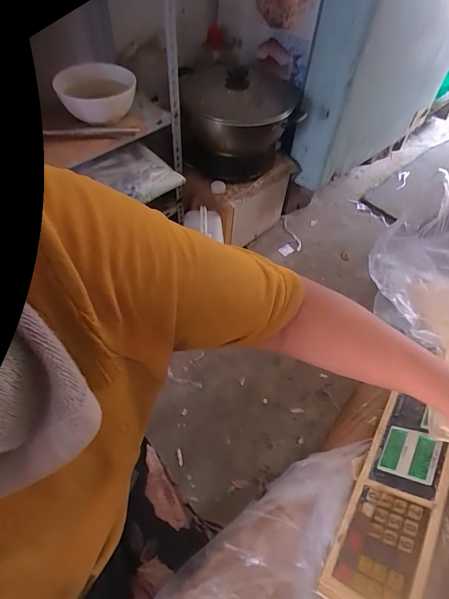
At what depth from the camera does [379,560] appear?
38.1 cm

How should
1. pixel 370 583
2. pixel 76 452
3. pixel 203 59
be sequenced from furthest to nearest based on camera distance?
pixel 203 59, pixel 370 583, pixel 76 452

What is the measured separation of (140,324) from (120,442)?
12.0 cm

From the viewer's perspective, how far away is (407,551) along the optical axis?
37.5cm

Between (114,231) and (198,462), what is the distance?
2.788ft

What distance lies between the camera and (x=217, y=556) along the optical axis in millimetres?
434

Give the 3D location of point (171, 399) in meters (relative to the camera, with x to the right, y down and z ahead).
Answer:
(-0.148, 0.279, 1.005)

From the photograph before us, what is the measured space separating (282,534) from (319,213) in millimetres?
1280

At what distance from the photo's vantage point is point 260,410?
1005 mm

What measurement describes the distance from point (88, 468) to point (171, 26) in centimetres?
87.9

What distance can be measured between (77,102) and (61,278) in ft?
2.483

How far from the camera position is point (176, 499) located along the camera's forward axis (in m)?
0.506

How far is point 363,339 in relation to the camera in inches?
12.78

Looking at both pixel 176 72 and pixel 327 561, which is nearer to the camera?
pixel 327 561

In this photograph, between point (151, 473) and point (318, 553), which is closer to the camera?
point (318, 553)

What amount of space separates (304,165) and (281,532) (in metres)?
1.103

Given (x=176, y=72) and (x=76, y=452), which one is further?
(x=176, y=72)

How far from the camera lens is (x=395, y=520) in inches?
15.79

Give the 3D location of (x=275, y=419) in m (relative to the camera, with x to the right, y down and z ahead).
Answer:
(0.140, 0.329, 0.992)

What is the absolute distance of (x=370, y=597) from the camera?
361 millimetres

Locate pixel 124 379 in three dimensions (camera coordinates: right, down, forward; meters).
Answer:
(-0.071, 0.056, 0.255)

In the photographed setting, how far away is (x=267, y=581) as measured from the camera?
16.21 inches

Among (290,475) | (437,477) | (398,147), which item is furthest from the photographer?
(398,147)
